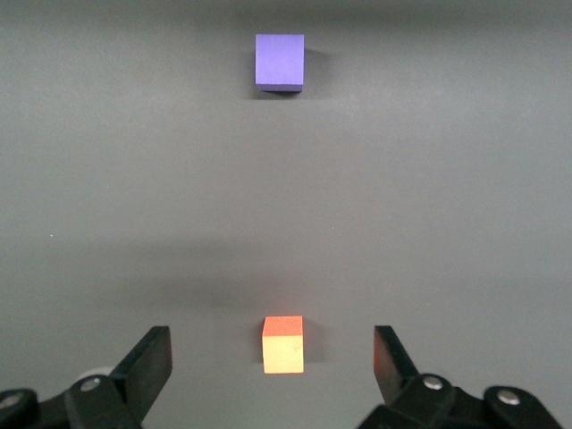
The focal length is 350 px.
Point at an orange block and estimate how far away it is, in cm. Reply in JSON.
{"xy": [281, 344], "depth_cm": 51.2}
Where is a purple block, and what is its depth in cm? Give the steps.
Pixel: (280, 61)
Opposite edges: (255, 63), (304, 63)
Size in pixels = 304 − 255 = 49 px
True size ≈ 6.2 cm
Depth = focal length × true size ÷ size in pixels = 350 × 6.2 ÷ 49 = 44.3 cm
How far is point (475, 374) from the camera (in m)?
0.577
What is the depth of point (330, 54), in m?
0.483
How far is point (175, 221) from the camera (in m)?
0.537
